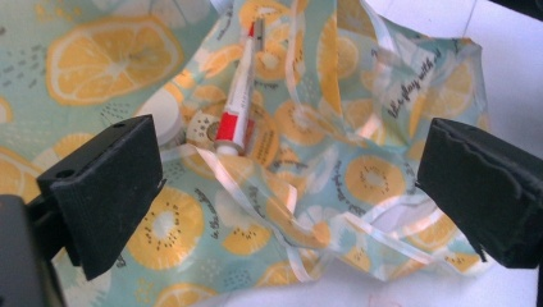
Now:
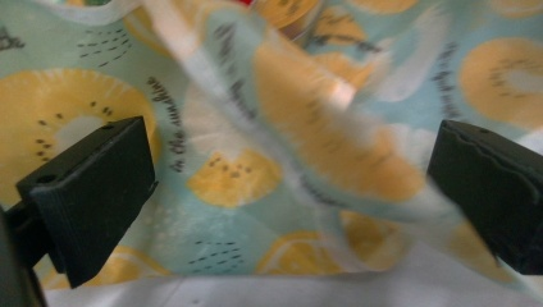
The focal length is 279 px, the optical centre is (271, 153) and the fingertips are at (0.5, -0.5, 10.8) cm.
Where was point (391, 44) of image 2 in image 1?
[312, 162]
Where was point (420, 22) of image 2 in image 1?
[326, 151]
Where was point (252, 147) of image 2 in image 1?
[256, 222]
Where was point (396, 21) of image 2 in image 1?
[313, 150]
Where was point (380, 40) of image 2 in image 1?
[307, 161]
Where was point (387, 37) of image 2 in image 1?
[310, 159]
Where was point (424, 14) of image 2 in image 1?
[327, 146]
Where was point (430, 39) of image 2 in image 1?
[331, 159]
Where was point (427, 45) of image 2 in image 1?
[329, 162]
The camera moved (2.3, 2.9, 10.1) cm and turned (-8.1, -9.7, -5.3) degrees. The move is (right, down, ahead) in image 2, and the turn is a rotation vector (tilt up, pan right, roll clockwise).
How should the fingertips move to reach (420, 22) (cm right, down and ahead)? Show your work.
Match in image 1: (326, 151)
Lens distortion: small
Without the rotation = (326, 151) rotated by (8.1, 9.7, 5.3) degrees = (380, 118)
Parallax in y = 118 − 22 = 96 px
Pixels from centre = 118 − 153 = -35 px
Depth = (focal length × move down − pixels from centre × move ahead) / parallax = (279 × 2.9 − (-35) × 10.1) / 96 = (809.1 − (-353.5)) / 96 = 1162.6 / 96 = 12.1 cm
Right of the camera = (x − centre x) × depth / focal length = (420 − 271) × 12.1 / 279 = 6.5 cm
Down from the camera = (y − centre y) × depth / focal length = (22 − 153) × 12.1 / 279 = -5.7 cm
From the fingertips = (right, down, depth) − fingertips = (6.5, -5.7, 12.1) − (0.5, -0.5, 10.8) = (6.0, -5.2, 1.3) cm
Between the fingers? no
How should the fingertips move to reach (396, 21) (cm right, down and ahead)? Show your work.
Match in image 1: (313, 150)
Lens distortion: small
Without the rotation = (313, 150) rotated by (8.1, 9.7, 5.3) degrees = (366, 116)
Parallax in y = 116 − 21 = 95 px
Pixels from centre = 116 − 153 = -37 px
Depth = (focal length × move down − pixels from centre × move ahead) / parallax = (279 × 2.9 − (-37) × 10.1) / 95 = (809.1 − (-373.7)) / 95 = 1182.8 / 95 = 12.5 cm
Right of the camera = (x − centre x) × depth / focal length = (396 − 271) × 12.5 / 279 = 5.6 cm
Down from the camera = (y − centre y) × depth / focal length = (21 − 153) × 12.5 / 279 = -5.9 cm
From the fingertips = (right, down, depth) − fingertips = (5.6, -5.9, 12.5) − (0.5, -0.5, 10.8) = (5.1, -5.4, 1.7) cm
Between the fingers? no
